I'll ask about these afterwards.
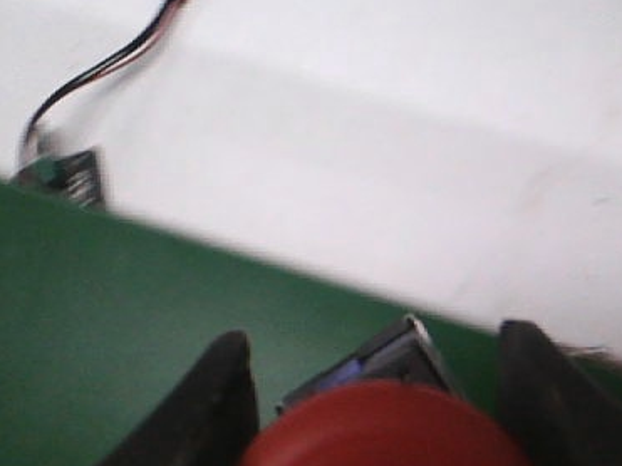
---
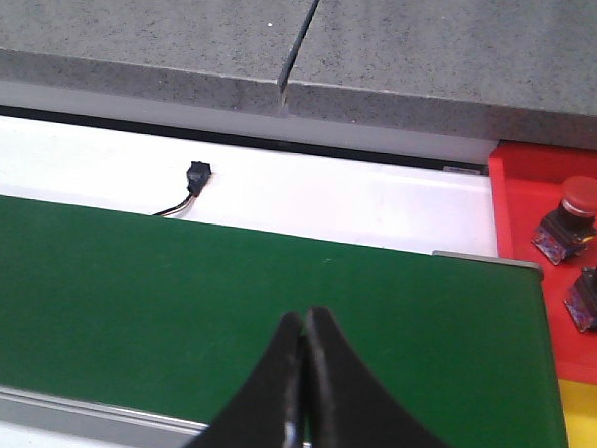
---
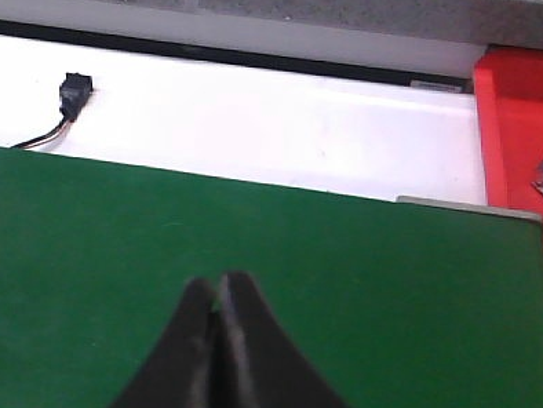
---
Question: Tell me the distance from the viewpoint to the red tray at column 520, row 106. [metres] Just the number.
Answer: 0.529

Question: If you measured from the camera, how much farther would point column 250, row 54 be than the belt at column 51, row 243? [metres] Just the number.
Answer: 0.203

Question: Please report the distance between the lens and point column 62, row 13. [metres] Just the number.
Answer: 0.534

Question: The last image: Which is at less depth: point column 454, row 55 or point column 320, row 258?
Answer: point column 320, row 258

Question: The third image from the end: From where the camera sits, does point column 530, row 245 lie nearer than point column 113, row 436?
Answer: no

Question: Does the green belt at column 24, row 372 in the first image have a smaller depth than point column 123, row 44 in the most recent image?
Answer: yes

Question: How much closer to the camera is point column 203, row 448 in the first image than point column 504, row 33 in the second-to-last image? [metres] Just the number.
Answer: 0.458

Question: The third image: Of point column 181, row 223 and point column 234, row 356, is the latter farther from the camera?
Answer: no

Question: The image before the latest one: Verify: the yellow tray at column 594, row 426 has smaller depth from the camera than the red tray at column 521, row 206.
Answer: yes

